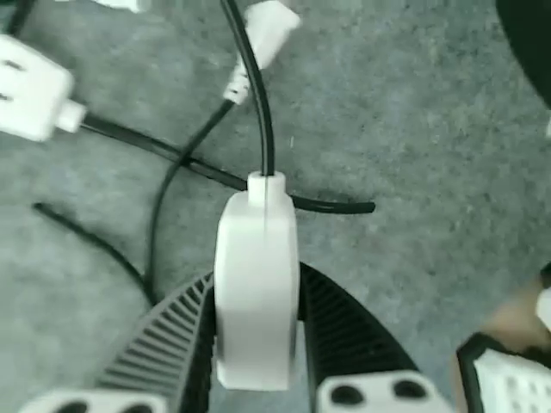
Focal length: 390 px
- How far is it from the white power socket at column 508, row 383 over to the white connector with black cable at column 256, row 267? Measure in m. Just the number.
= 0.135
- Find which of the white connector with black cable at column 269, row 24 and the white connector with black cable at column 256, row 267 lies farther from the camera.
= white connector with black cable at column 269, row 24
